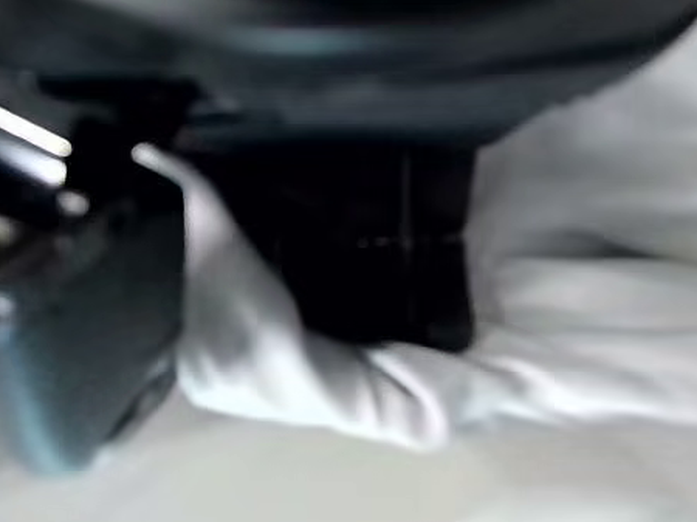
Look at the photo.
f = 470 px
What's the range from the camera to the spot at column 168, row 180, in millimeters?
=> about 77 mm
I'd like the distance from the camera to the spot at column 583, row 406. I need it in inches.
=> about 5.9 in
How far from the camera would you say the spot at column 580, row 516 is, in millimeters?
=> about 145 mm
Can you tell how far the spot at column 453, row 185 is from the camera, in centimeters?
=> about 11.6 cm
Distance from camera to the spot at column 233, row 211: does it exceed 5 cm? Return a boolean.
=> true
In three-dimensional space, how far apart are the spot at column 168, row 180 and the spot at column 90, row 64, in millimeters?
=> about 23 mm
